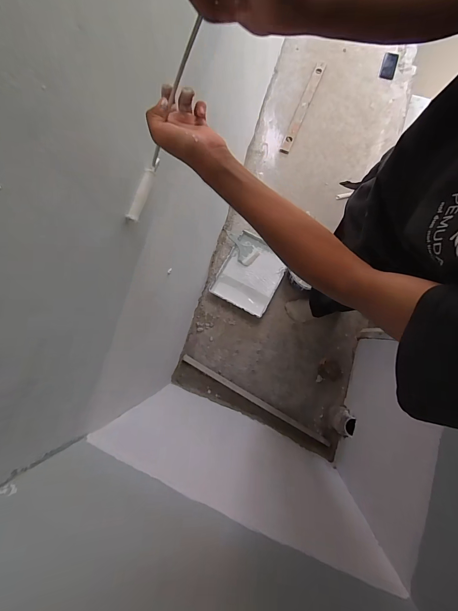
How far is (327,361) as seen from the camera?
57.84 inches

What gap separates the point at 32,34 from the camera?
30.9 centimetres

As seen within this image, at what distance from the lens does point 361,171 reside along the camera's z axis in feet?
4.956

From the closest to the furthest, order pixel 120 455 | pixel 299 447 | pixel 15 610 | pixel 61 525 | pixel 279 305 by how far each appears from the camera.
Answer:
1. pixel 15 610
2. pixel 61 525
3. pixel 120 455
4. pixel 299 447
5. pixel 279 305

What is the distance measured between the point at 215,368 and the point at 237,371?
10.6 cm

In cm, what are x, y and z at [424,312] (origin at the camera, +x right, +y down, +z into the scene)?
(17.9, 0.5, 26.4)

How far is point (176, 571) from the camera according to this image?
434mm

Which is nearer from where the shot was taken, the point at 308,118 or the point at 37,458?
the point at 37,458

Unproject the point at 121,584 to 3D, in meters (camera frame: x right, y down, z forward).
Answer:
(-0.124, 0.332, 0.419)

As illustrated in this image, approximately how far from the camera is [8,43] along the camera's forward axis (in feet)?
0.944

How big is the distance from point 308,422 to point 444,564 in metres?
0.895

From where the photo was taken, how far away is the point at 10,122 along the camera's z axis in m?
0.322

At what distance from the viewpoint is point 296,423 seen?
56.26 inches

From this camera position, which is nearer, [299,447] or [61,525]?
[61,525]

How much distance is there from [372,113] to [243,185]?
66.80 inches

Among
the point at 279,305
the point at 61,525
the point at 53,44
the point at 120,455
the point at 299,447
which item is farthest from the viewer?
the point at 279,305

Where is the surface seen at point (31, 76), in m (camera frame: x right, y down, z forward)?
(-0.211, -0.251, 0.322)

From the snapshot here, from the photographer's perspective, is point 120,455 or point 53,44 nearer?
point 53,44

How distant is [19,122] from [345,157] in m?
1.609

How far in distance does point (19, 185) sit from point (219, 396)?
1.276 metres

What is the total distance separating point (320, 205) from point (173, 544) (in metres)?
1.469

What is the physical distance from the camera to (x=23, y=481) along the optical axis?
23.06 inches

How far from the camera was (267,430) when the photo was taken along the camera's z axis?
54.28 inches
